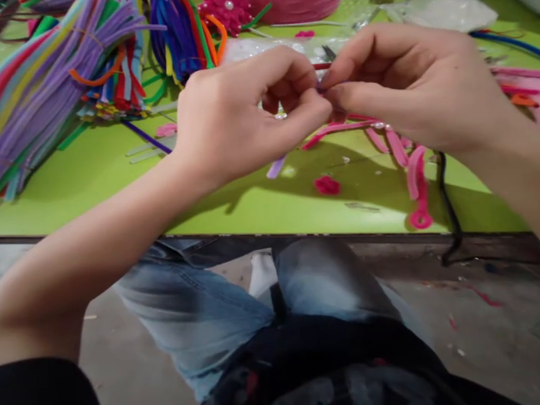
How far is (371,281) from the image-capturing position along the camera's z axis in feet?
1.604

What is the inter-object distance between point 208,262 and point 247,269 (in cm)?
58.9

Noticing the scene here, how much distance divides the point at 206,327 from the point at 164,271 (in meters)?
0.132

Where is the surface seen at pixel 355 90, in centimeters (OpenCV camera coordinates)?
(4.5, -7.8, 11.9)

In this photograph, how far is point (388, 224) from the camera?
227mm

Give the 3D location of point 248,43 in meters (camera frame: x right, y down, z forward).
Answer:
(-0.029, -0.278, 0.278)

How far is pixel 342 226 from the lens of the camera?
227mm

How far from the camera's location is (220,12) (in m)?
0.275

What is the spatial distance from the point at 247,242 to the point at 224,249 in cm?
4.3

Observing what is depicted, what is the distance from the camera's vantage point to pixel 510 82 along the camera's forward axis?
10.05 inches

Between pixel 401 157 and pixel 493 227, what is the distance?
107mm

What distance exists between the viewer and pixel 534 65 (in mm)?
293

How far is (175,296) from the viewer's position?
1.376ft

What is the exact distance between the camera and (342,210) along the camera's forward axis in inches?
8.99

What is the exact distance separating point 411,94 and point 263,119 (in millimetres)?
78

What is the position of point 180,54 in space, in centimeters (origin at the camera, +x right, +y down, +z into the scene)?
(-10.4, -22.7, 24.3)

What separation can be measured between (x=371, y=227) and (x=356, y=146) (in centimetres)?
11.0

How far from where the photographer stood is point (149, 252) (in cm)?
41.7
